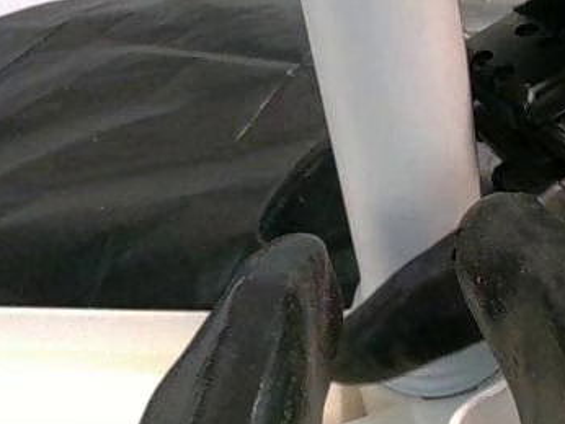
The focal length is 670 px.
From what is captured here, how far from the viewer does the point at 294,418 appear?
66 mm

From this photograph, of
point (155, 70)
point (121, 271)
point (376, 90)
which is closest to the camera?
point (376, 90)

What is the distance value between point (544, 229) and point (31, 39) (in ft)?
2.019

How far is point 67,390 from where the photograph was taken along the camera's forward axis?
0.822 ft

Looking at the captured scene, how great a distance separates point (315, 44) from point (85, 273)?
0.201m

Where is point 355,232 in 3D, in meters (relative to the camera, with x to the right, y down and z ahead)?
(0.019, 0.005, 0.167)

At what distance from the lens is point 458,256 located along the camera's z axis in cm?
10.4

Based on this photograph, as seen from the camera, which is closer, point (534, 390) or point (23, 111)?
point (534, 390)

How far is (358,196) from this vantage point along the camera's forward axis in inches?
6.27

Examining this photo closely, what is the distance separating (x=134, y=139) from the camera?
398 mm

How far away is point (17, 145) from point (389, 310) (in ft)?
1.145

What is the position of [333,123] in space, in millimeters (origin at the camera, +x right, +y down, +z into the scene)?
(13, -21, 155)

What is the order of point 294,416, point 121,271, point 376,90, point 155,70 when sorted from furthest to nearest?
point 155,70 → point 121,271 → point 376,90 → point 294,416

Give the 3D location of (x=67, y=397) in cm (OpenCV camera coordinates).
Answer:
(-7.6, 6.6, 24.8)

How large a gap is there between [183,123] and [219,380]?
34.2 cm

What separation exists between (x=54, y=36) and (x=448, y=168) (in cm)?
54.3

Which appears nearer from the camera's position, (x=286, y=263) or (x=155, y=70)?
(x=286, y=263)

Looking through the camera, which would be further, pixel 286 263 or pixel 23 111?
pixel 23 111

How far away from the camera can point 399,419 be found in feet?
0.644

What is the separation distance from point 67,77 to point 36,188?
0.513 feet

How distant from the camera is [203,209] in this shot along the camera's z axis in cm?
31.5

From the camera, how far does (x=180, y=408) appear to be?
2.55 inches

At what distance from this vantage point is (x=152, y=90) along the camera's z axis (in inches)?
17.71
